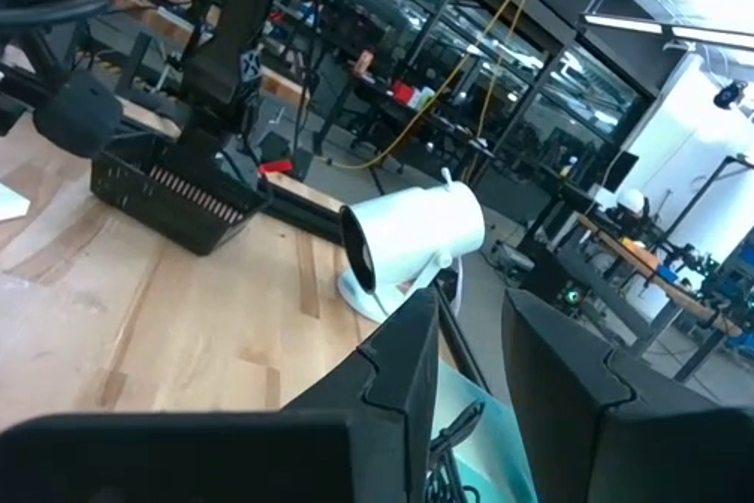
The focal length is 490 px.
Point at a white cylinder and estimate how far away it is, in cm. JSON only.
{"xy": [413, 225], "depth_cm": 54.8}
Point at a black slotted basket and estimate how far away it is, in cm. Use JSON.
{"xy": [171, 190], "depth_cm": 47.0}
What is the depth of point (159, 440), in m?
0.034
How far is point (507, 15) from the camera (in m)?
4.070
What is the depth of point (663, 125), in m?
4.409
